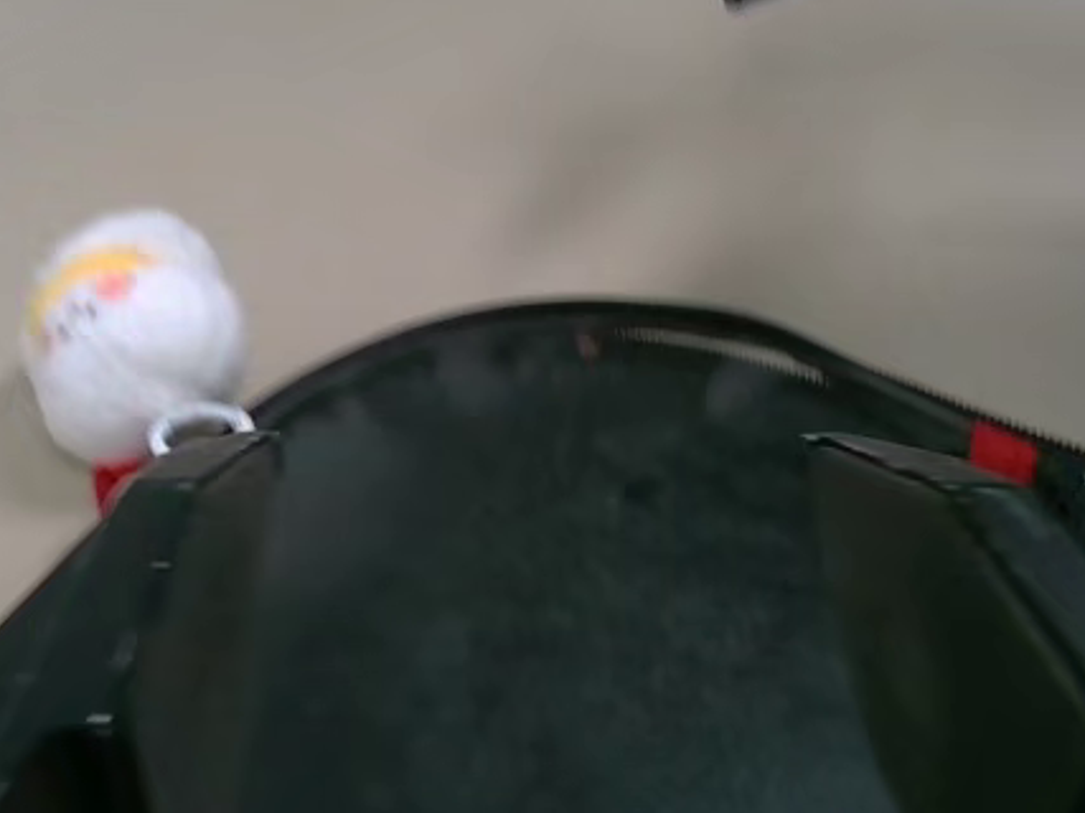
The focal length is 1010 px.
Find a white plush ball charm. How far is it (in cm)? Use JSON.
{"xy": [133, 331], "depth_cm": 23.1}
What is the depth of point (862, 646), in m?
0.091
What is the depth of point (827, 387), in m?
0.243
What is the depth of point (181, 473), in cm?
8.2
